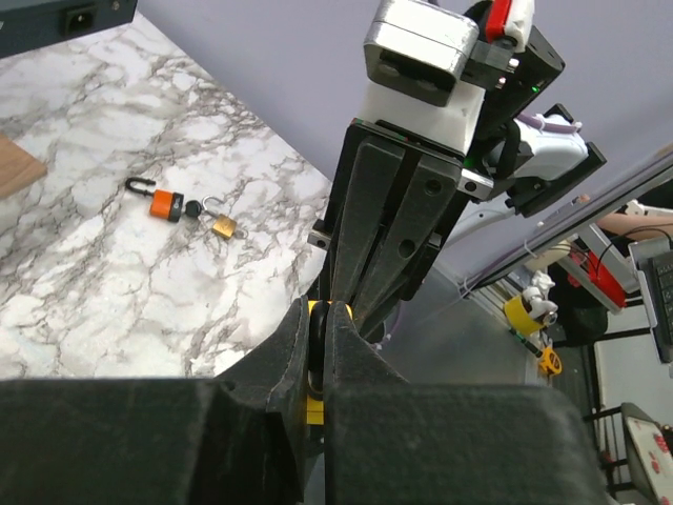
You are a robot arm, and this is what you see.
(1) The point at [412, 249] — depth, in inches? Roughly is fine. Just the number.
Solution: 8
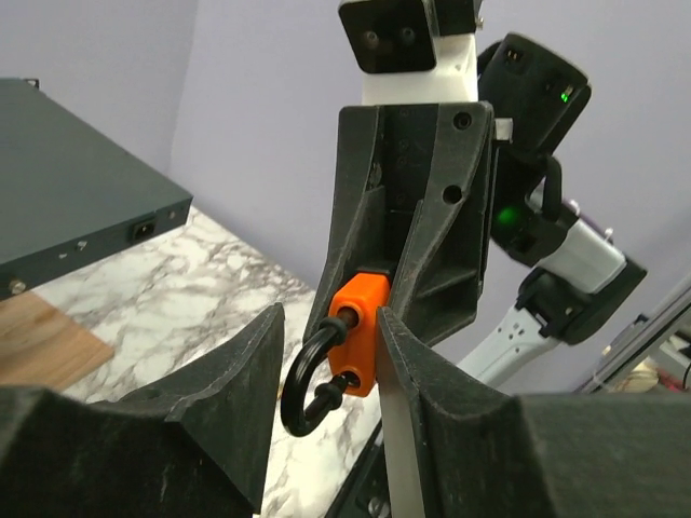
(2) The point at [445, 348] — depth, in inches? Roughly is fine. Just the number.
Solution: 36
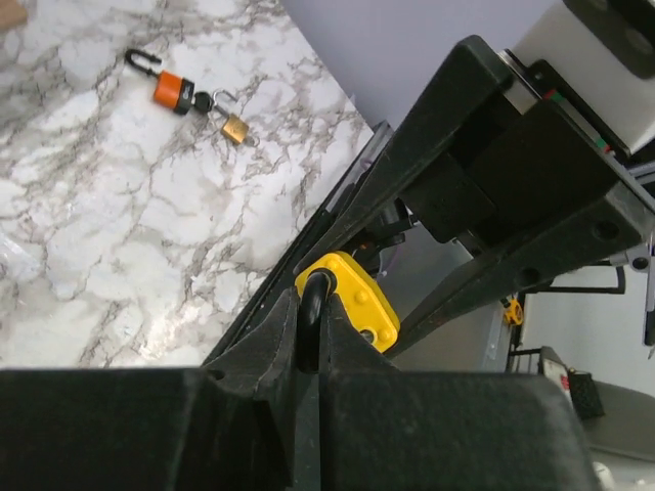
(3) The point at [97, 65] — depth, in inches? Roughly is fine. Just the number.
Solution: 18
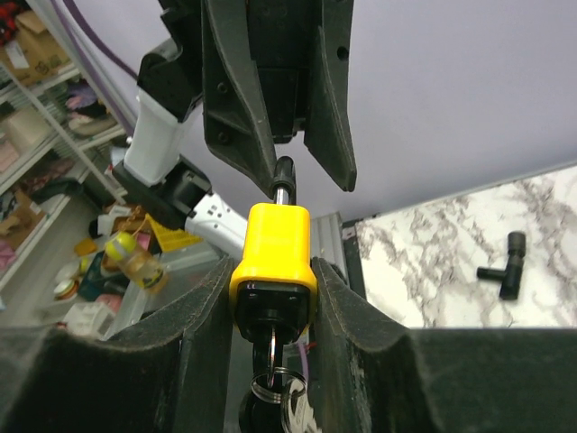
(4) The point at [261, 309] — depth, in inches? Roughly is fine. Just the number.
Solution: 4
